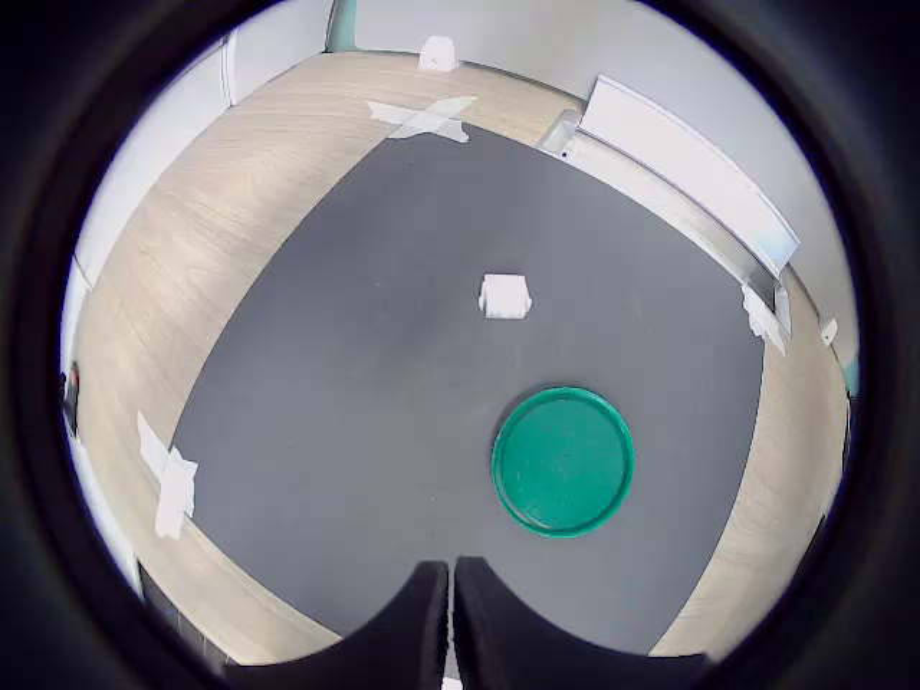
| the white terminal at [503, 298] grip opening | 3.1 centimeters |
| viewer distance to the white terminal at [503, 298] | 23.8 centimeters |
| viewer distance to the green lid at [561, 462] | 21.7 centimeters |
